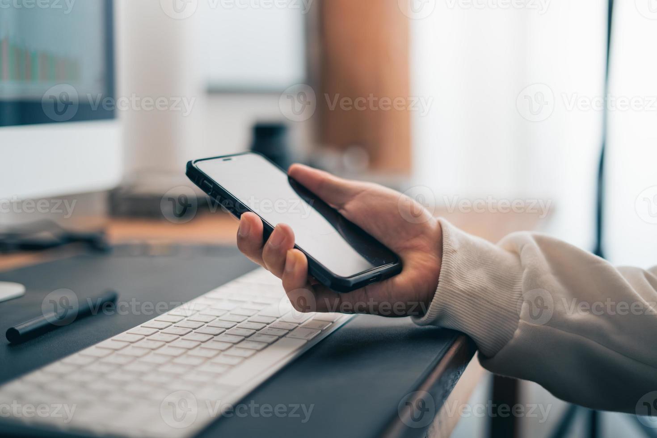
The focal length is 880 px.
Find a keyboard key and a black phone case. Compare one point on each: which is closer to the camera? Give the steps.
Keyboard key: at (260, 362), depth ≈ 50.0 cm
Black phone case: at (268, 229), depth ≈ 58.4 cm
Compare the depths: 50.0 < 58.4
Closer: keyboard key
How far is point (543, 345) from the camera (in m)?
0.569
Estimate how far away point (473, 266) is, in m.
0.602
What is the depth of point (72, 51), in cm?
75.9
